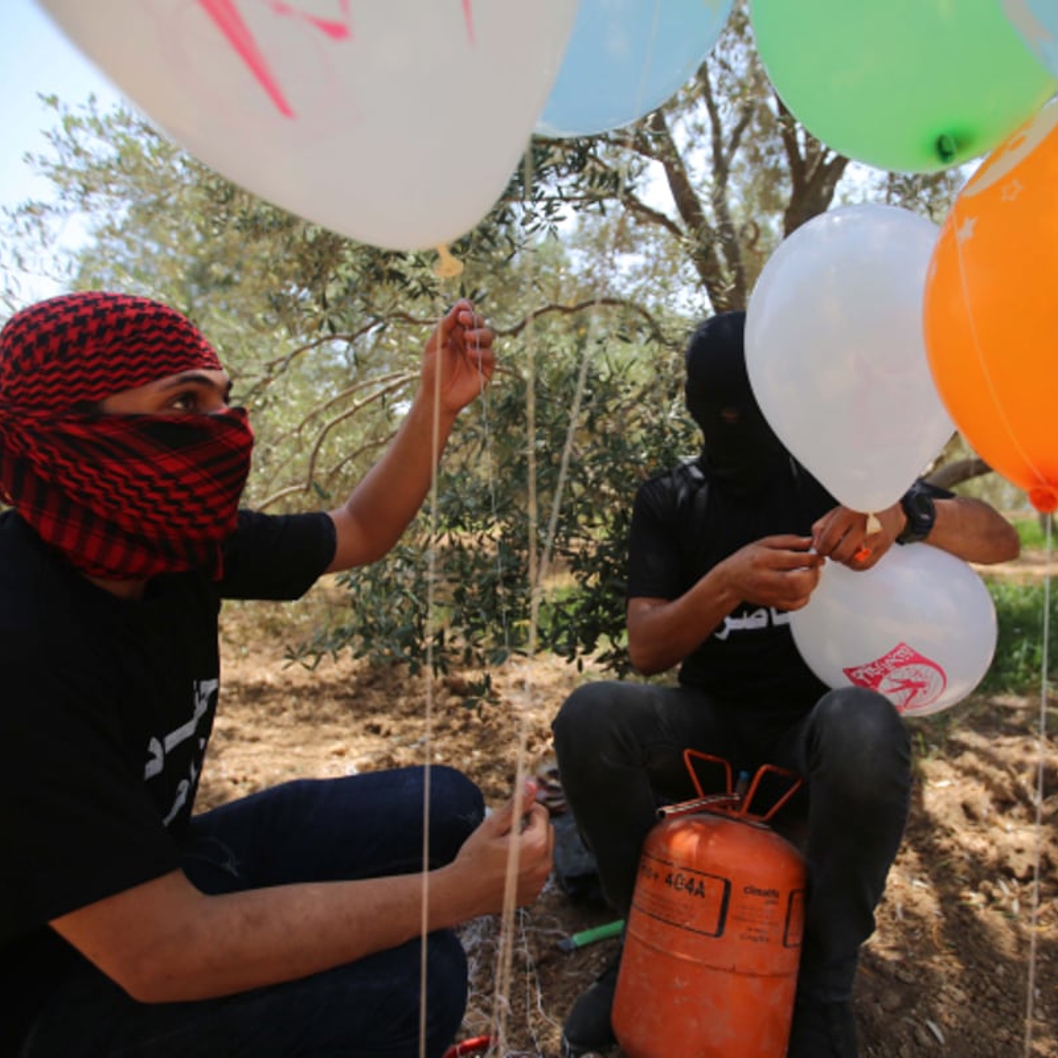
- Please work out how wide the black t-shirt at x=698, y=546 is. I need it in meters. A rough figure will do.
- 0.5 m
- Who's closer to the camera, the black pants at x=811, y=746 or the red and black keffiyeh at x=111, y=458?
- The red and black keffiyeh
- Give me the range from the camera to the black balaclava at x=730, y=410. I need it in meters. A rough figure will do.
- 1.5 m
